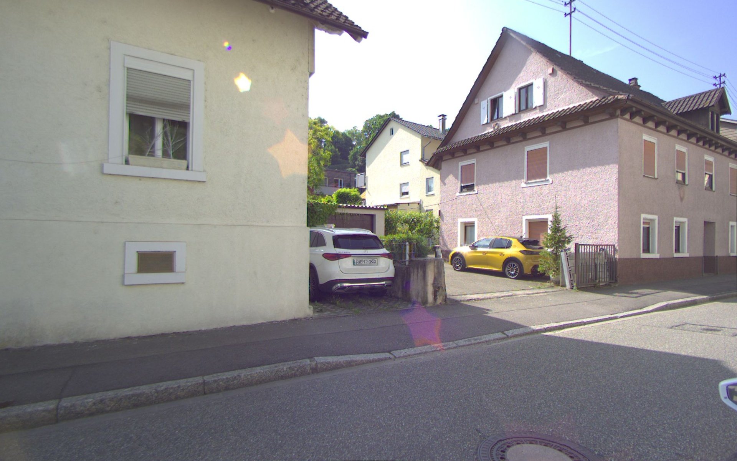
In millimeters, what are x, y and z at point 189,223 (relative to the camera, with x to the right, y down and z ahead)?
(-2859, -154, 5947)

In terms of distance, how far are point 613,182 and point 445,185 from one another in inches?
310

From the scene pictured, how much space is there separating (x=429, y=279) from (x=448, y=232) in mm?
10713

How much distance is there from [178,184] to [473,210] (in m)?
13.7

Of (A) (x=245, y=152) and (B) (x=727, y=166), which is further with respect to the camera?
(B) (x=727, y=166)

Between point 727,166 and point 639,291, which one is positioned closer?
point 639,291

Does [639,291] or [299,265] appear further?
[639,291]

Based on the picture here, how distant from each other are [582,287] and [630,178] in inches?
182

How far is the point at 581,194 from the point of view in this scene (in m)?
13.1

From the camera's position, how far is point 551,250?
12.2m

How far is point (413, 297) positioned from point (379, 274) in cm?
93

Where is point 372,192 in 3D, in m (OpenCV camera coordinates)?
(0.11, -3.80, 36.46)

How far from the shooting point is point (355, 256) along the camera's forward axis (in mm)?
8163

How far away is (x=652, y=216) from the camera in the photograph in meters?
13.7

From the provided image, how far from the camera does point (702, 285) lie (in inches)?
469

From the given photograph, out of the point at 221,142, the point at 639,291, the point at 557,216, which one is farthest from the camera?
the point at 557,216

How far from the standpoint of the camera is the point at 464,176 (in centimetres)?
1787

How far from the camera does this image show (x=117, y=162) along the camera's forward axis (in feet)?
17.9

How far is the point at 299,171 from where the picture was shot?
6870 millimetres

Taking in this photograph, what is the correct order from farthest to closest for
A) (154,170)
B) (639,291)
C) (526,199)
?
(526,199) > (639,291) > (154,170)

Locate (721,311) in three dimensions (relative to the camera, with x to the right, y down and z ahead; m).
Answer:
(7.68, 1.65, 8.27)

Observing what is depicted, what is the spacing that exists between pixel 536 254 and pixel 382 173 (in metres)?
23.3

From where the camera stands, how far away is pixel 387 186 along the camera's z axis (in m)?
34.6
